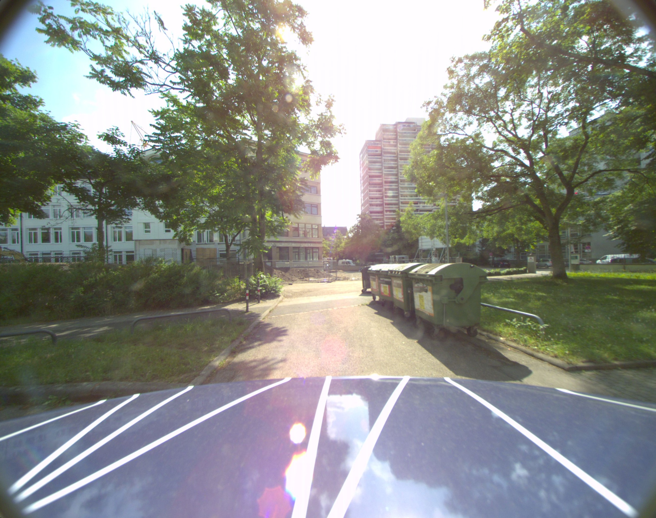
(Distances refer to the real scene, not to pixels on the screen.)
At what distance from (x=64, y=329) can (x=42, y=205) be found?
5717mm

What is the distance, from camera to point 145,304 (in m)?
8.01

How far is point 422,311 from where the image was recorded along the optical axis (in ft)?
15.2

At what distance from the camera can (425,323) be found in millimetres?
4655

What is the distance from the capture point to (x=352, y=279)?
87.4 feet

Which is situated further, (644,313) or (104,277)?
(104,277)

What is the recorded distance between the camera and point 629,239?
43.4ft

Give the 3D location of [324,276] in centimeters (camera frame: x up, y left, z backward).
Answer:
(-174, 59, -2748)

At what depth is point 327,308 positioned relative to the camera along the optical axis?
910 centimetres

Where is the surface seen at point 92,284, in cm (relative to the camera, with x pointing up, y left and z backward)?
(-75, 787, -766)

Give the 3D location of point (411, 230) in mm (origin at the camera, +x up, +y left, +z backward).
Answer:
(1909, -5129, -14313)

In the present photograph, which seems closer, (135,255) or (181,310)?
(181,310)

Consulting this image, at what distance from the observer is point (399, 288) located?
20.2 ft

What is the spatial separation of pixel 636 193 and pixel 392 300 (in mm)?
18661

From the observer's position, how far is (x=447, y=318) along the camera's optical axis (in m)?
3.75

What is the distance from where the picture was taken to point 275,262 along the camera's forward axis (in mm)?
37784

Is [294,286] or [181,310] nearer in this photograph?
[181,310]

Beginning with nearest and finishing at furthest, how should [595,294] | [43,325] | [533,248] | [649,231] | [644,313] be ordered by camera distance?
[644,313] → [43,325] → [595,294] → [649,231] → [533,248]

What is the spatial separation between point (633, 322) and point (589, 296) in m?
4.05

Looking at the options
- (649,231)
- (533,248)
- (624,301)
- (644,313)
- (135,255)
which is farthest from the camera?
(533,248)

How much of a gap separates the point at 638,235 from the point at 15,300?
27.5m

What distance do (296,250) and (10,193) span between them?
39.8 metres

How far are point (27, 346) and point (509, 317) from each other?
25.4 ft
